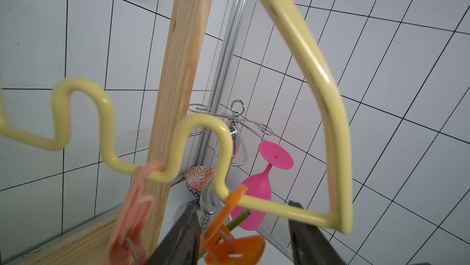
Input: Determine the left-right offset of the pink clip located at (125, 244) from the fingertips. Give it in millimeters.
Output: 64 to the left
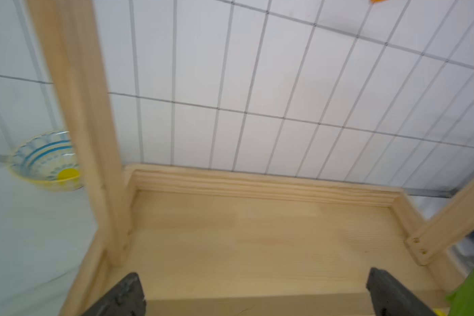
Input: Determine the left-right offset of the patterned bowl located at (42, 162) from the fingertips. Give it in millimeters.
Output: 321 to the left
